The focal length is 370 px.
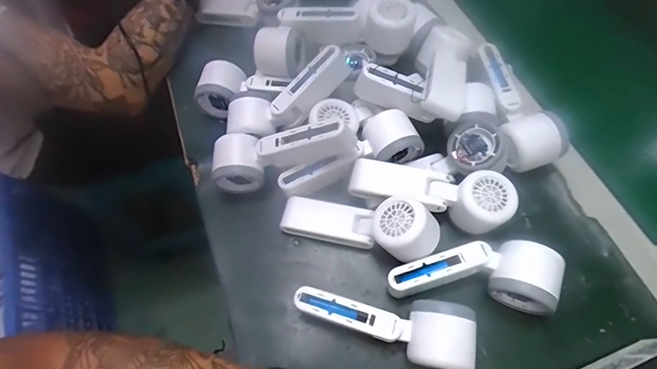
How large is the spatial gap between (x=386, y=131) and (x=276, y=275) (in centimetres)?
20.1

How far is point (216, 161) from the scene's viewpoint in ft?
1.315

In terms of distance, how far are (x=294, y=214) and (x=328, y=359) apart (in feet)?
0.484

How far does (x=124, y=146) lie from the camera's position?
2.018ft

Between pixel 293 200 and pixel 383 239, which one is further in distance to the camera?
pixel 293 200

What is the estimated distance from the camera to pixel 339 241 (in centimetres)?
39.7

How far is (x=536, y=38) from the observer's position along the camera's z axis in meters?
0.768

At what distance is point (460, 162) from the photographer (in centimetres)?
40.2

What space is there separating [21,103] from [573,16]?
92.9 centimetres

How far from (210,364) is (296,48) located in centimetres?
34.7

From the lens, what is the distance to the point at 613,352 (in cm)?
34.2

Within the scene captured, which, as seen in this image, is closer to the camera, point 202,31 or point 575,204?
point 575,204

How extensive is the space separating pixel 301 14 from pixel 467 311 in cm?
37.7

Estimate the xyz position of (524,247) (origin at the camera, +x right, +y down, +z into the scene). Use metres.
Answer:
(0.188, 0.061, 0.357)

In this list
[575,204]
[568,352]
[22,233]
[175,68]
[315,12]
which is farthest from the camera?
[22,233]

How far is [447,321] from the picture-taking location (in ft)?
1.051

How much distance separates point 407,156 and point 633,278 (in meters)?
0.256

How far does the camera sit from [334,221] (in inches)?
15.44

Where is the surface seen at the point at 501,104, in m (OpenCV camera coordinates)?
(0.198, -0.091, 0.422)

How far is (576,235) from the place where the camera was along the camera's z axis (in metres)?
0.389

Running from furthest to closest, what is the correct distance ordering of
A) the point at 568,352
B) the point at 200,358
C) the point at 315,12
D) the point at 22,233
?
the point at 22,233 > the point at 315,12 > the point at 568,352 > the point at 200,358

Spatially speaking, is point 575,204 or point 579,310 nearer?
point 579,310

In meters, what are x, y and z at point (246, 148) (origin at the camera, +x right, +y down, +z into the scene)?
(-0.088, -0.039, 0.400)
